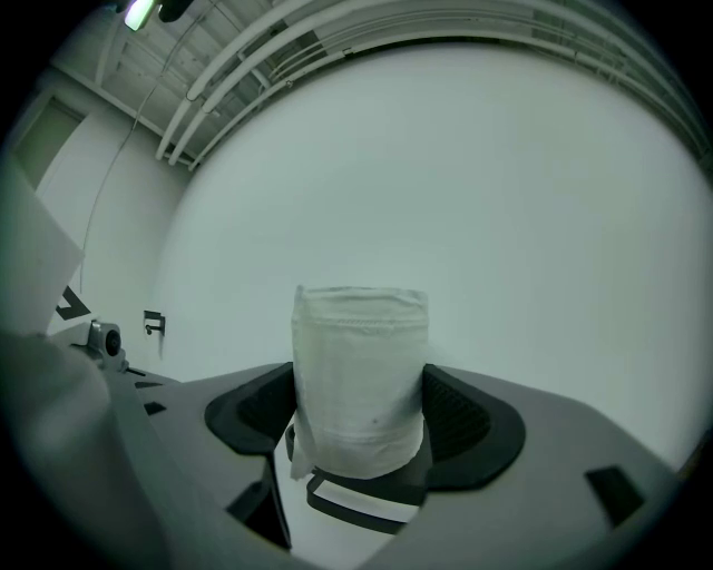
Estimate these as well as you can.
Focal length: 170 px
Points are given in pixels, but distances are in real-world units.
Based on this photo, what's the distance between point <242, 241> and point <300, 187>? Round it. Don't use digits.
sixteen centimetres
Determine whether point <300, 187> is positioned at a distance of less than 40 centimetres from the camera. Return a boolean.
true
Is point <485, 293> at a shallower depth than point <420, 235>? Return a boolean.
true
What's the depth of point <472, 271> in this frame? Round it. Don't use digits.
sixteen centimetres
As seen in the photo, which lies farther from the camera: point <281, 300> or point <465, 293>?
point <281, 300>
